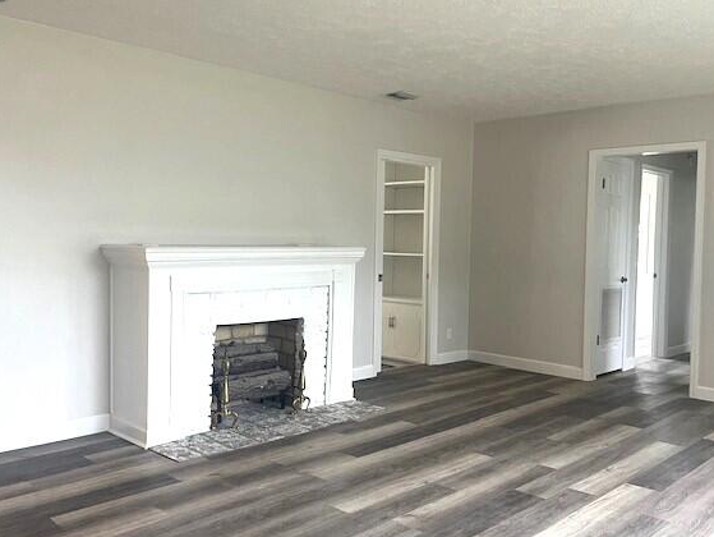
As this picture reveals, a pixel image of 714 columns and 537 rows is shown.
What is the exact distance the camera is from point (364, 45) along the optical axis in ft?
13.9

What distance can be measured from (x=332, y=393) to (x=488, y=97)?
274 cm

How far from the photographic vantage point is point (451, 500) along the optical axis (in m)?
3.29

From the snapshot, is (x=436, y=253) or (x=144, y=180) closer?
(x=144, y=180)

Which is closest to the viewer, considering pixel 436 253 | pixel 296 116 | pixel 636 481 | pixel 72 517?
pixel 72 517

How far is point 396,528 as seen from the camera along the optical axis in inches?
117

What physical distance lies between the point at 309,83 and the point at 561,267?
288 cm

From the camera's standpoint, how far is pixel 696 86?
5.14 metres

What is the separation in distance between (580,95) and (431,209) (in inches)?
69.7

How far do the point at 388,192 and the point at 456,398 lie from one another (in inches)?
110

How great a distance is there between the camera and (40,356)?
403 centimetres

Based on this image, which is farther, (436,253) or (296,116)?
(436,253)

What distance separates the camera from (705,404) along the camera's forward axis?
5.31 metres

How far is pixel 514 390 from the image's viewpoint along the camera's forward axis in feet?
18.8

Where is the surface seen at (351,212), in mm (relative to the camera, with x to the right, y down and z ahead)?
(-44, -477, 5892)

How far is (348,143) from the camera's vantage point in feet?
19.0

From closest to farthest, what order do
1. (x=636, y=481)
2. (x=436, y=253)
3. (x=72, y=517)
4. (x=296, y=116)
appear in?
(x=72, y=517), (x=636, y=481), (x=296, y=116), (x=436, y=253)

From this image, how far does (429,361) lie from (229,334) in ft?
8.36

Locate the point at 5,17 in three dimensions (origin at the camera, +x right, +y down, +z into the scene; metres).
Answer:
(-1.95, -1.40, 3.82)

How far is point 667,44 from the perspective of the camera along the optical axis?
4065mm

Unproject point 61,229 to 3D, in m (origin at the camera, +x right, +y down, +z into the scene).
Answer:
(-1.75, -0.23, 4.09)

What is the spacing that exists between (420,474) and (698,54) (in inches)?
122

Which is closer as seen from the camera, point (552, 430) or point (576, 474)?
point (576, 474)
